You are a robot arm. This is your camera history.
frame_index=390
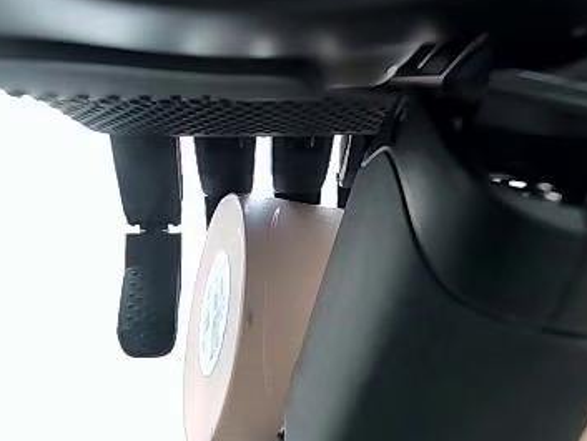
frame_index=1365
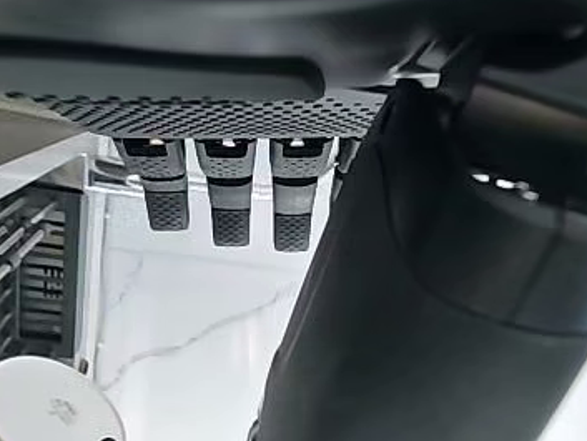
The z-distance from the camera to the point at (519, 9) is 2.1 inches.
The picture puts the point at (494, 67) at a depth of 2.2 inches.
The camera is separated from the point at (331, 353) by 2.9 inches.
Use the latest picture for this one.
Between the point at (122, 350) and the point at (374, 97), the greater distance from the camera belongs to the point at (122, 350).
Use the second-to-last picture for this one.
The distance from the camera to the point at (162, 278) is 5.9 inches.
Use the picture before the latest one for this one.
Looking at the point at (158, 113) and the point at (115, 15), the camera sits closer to the point at (115, 15).
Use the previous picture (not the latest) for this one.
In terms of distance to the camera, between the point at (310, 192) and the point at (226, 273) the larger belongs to the point at (310, 192).
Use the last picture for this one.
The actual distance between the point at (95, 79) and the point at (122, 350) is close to 32.3 inches.
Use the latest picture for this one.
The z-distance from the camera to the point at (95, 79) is 2.7 inches.
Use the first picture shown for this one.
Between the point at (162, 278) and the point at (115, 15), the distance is 4.2 inches.
